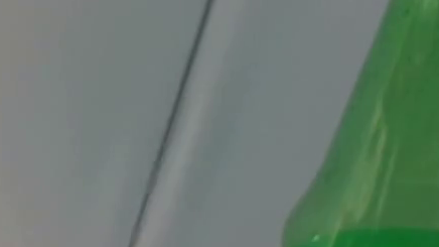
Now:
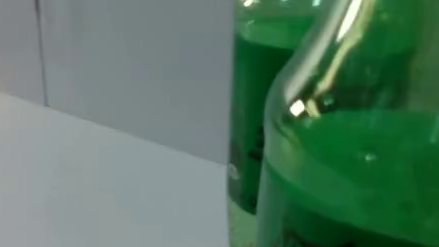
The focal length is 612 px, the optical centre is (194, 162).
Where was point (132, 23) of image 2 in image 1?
out of view
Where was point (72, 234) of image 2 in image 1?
out of view
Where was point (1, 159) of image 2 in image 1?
out of view
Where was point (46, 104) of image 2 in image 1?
out of view
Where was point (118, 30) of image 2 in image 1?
out of view
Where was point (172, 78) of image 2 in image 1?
out of view
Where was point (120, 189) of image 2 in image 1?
out of view
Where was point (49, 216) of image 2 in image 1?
out of view
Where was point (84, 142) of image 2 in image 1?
out of view
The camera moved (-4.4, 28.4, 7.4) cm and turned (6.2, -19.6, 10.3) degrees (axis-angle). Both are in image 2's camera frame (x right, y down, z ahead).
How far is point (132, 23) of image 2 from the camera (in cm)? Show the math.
Match in image 1: out of view, so can't triangulate
Depth by eye ≈ 52.3 cm
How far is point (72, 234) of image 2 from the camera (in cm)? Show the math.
Match in image 1: out of view, so can't triangulate
Depth by eye ≈ 41.1 cm
